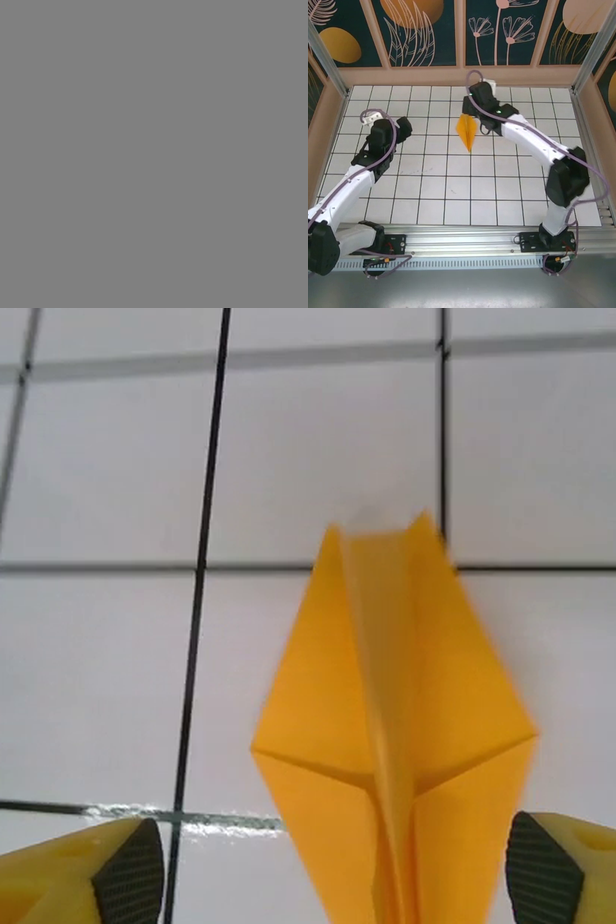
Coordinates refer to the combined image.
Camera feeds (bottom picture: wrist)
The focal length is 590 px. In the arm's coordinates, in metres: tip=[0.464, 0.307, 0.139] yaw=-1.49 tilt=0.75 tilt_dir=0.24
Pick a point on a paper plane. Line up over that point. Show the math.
Paper plane: at (389, 743)
Spot straight below the gripper: (380, 819)
Offset right in the image ≈ 0.004 m
Offset up in the image ≈ 0.025 m
Image right, in the arm's axes = (cos(yaw), sin(yaw)) = (cos(-1.49), sin(-1.49)) = (0.081, -0.997)
Image up, in the arm's axes = (-sin(yaw), cos(yaw)) = (0.997, 0.081)
Move = offset right × image right + offset up × image up = 0.004 × (0.081, -0.997) + 0.025 × (0.997, 0.081) = (0.025, -0.002) m
Target = tip + move = (0.464, 0.307) + (0.025, -0.002) = (0.489, 0.305) m
Length of the move = √(0.025² + (-0.002)²) = 0.025 m
Lined up to begin with (within 0.02 m)? 0.025 ≥ 0.02, so no
